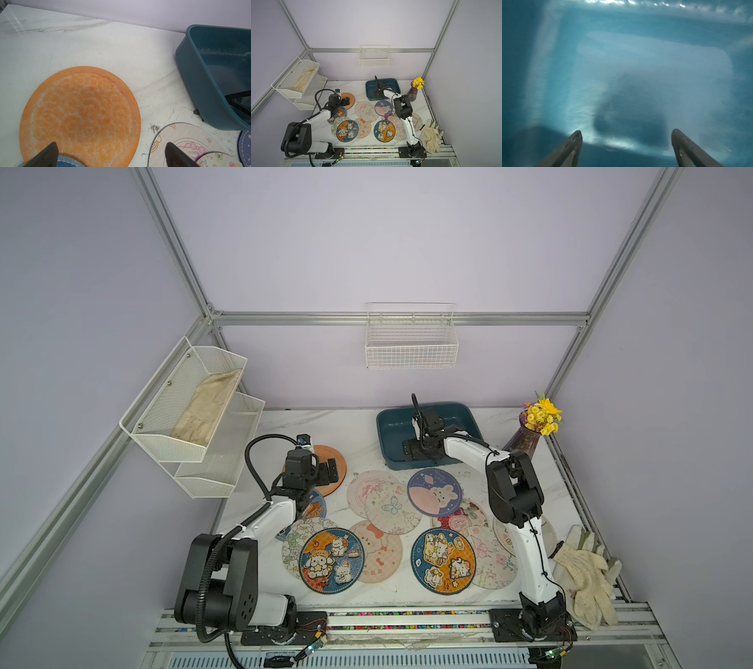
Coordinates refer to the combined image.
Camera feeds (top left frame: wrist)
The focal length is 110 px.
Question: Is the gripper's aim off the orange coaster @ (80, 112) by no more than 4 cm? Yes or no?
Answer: No.

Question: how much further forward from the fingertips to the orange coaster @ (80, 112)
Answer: Around 9.7 cm.

